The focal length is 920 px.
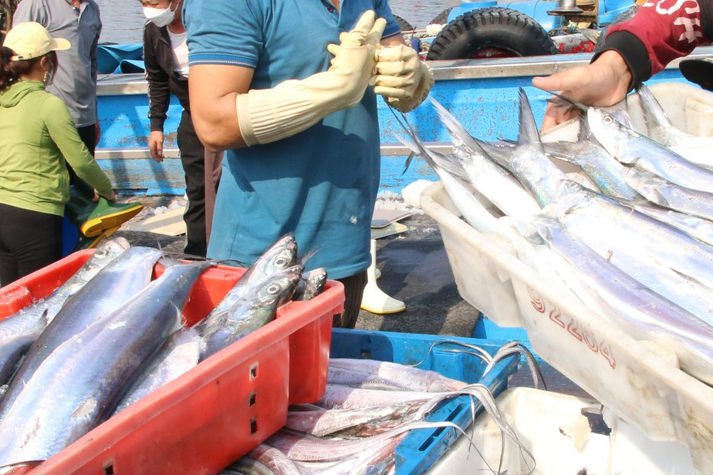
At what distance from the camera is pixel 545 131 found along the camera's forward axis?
2522 millimetres

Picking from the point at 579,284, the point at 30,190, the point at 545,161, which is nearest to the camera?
the point at 579,284

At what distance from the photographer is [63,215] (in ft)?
17.6

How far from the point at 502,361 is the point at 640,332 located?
1049mm

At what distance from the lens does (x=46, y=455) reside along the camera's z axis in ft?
6.26

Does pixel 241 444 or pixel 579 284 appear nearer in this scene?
pixel 579 284

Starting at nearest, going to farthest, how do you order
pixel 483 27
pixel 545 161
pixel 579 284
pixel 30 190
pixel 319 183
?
pixel 579 284 → pixel 545 161 → pixel 319 183 → pixel 30 190 → pixel 483 27

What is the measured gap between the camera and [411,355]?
9.51 feet

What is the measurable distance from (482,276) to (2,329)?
126cm

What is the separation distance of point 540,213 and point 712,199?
382 millimetres

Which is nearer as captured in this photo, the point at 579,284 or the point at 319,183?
the point at 579,284

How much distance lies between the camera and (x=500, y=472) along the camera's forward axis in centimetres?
244

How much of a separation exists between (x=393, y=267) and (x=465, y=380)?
347 centimetres

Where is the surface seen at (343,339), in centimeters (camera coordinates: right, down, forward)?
(-3, 32, 296)

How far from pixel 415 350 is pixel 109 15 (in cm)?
3423

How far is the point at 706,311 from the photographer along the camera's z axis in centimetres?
169

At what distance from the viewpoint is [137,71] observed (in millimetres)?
10720

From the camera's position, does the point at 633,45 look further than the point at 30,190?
No

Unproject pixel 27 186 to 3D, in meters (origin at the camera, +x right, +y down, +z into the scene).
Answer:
(-1.75, -0.28, 5.14)

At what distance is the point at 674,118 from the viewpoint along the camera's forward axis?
8.57ft

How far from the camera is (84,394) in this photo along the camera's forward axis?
81.0 inches

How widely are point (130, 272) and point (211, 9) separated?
0.87 metres

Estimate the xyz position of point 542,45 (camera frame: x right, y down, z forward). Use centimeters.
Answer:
(189, -195, 915)
